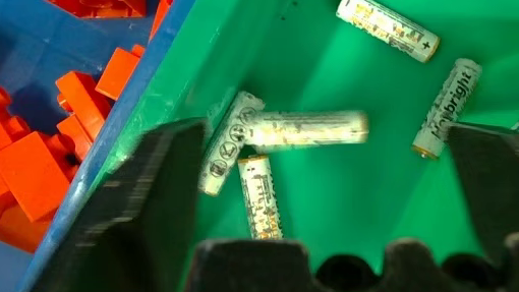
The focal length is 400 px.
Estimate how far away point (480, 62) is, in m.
0.180
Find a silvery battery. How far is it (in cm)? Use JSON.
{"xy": [360, 11], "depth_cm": 18.0}
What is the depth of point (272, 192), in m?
0.182
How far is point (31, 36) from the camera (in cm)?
17.9
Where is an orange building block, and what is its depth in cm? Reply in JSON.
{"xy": [123, 62], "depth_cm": 16.4}
